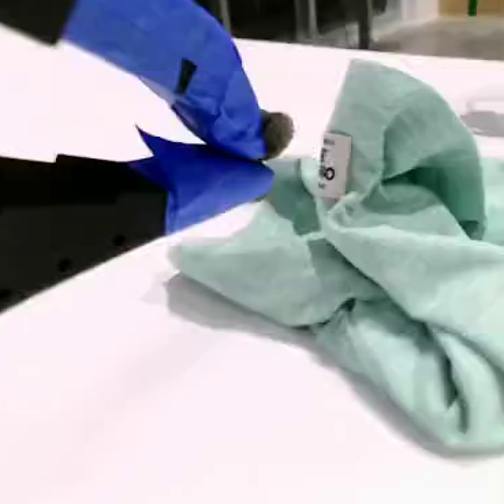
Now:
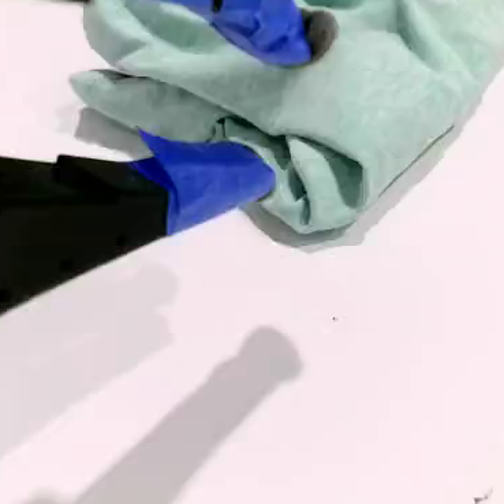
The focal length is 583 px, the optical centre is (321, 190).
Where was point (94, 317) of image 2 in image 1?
[126, 451]
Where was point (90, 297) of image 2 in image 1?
[123, 428]
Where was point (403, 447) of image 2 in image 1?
out of view
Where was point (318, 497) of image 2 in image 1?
out of view
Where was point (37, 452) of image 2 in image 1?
out of view
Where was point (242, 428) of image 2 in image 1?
out of view
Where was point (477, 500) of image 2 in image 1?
out of view
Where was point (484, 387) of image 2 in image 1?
out of view
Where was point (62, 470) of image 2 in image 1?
out of view
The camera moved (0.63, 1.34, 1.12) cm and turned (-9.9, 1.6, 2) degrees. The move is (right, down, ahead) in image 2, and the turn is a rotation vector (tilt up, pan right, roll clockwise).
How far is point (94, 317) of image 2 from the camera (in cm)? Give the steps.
Same point in image 1: (126, 451)
Lens distortion: too large to triangulate
Estimated depth ≈ 16.5 cm
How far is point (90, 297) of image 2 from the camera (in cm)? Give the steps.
Same point in image 1: (123, 428)
Lens distortion: too large to triangulate
Estimated depth ≈ 17.1 cm
